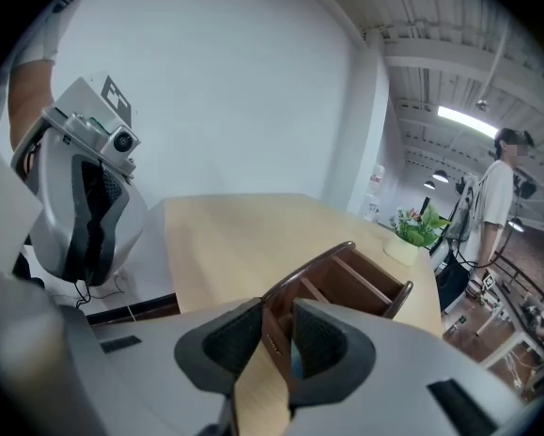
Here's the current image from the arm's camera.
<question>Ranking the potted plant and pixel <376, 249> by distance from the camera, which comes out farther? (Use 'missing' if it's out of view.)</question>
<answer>Pixel <376, 249></answer>
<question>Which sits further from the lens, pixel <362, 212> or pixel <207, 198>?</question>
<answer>Pixel <362, 212></answer>
